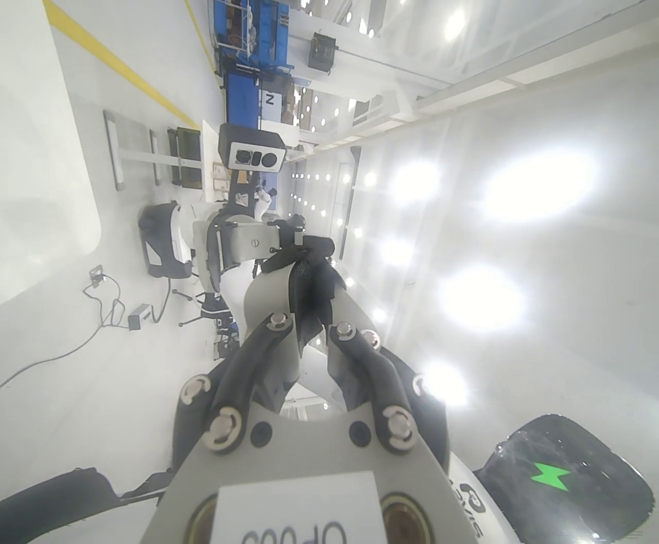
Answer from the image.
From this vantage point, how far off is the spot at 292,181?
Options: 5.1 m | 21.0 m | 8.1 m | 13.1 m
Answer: 8.1 m
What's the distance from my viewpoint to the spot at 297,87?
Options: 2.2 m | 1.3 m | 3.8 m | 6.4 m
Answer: 6.4 m
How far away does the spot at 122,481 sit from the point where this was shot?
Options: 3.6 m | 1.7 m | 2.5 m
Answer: 1.7 m
